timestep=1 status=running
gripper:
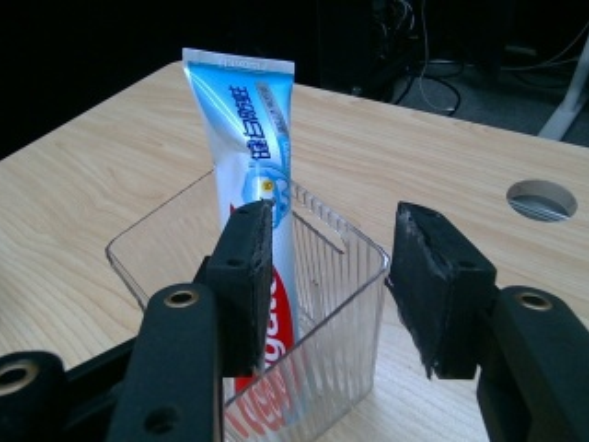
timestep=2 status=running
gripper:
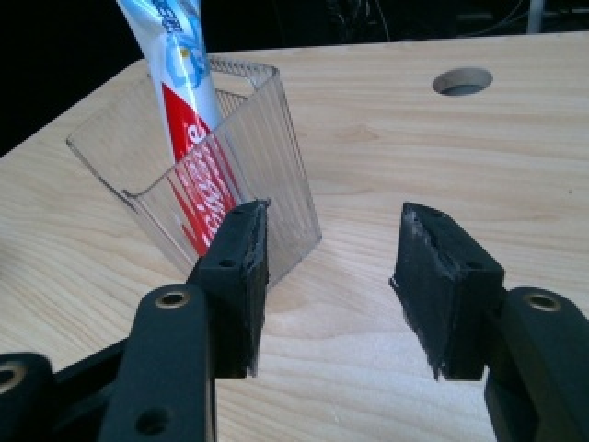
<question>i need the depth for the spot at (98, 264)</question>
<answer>31.9 cm</answer>
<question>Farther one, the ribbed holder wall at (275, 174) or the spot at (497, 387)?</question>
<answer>the ribbed holder wall at (275, 174)</answer>
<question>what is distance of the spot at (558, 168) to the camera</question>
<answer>24.9 cm</answer>
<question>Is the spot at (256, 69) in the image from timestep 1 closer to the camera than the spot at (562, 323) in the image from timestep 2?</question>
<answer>no</answer>
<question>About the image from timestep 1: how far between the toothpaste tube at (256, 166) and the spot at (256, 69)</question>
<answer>5.3 cm</answer>
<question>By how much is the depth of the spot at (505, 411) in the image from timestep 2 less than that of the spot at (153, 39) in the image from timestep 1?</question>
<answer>84.8 cm</answer>
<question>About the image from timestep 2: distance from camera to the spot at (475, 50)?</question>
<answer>37.9 cm</answer>
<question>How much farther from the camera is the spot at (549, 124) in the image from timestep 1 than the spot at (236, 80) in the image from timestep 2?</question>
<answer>112.9 cm</answer>
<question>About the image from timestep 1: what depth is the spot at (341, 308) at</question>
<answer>14.3 cm</answer>
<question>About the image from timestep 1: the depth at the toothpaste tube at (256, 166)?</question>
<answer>18.0 cm</answer>
